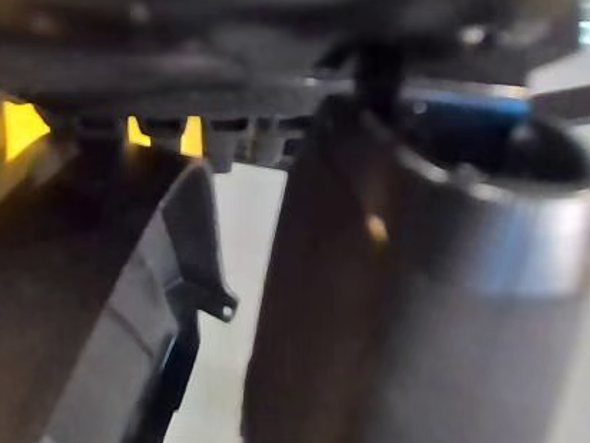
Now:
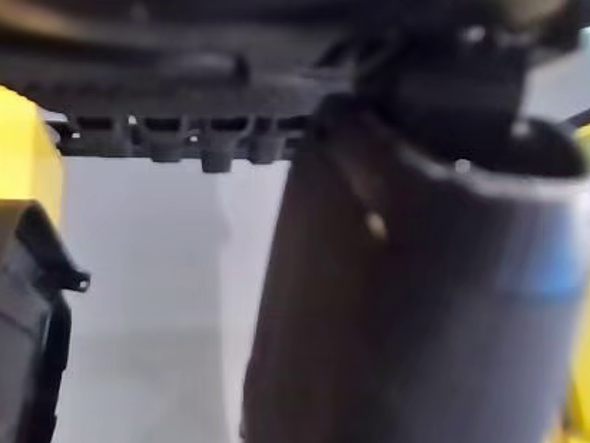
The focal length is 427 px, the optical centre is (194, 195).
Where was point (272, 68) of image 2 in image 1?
on the gripper
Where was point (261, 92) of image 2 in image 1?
on the gripper
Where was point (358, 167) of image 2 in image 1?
on the gripper
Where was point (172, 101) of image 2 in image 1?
on the gripper
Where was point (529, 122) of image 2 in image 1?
on the gripper
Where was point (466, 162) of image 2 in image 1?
on the gripper
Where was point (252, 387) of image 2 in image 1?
on the gripper
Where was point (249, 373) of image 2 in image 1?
on the gripper
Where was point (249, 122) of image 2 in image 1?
on the gripper
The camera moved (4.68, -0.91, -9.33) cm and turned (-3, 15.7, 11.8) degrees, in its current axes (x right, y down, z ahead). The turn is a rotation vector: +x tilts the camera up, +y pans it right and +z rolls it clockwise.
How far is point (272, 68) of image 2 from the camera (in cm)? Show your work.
In image 1: it moves with the camera, so can't triangulate
Depth ~ 5.6 cm
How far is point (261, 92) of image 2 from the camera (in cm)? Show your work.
In image 1: it moves with the camera, so can't triangulate
Depth ~ 6.3 cm
